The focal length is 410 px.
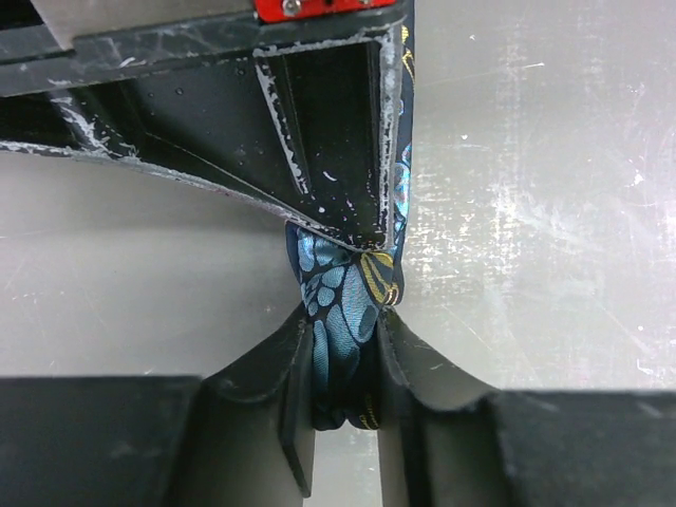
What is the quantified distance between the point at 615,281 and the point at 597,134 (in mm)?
53

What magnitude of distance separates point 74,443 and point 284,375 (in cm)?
4.9

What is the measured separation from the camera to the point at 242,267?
15.0 centimetres

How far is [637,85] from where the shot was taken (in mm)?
139

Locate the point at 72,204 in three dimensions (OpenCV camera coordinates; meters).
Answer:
(-0.098, -0.018, 0.148)

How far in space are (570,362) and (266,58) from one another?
150 mm

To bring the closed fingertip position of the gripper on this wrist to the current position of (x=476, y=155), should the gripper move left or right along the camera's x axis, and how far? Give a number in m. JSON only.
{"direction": "right", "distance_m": 0.045}

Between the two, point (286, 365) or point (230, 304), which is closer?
point (286, 365)

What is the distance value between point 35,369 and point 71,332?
0.86 inches

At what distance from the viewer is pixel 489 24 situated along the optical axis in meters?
0.136

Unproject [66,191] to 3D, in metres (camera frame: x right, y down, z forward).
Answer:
(-0.100, -0.022, 0.147)

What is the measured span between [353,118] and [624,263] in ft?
0.394

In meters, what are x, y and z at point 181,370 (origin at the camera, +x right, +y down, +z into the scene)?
(-0.062, 0.044, 0.157)

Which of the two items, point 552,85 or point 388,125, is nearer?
point 388,125

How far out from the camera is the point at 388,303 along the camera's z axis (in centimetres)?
12.4

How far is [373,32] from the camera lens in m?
0.062

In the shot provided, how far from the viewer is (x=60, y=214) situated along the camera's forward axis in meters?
0.148

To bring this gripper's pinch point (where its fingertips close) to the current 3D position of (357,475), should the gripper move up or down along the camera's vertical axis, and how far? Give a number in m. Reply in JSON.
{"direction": "down", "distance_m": 0.069}

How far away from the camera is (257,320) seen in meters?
0.153

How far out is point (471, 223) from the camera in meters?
0.147

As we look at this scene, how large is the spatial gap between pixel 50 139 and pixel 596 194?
0.527ft

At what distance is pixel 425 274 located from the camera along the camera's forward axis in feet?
0.492

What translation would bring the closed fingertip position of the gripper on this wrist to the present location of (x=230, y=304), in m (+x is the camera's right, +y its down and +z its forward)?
(-0.043, 0.000, 0.003)

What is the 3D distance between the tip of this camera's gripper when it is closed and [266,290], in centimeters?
3.0

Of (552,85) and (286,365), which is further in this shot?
(552,85)
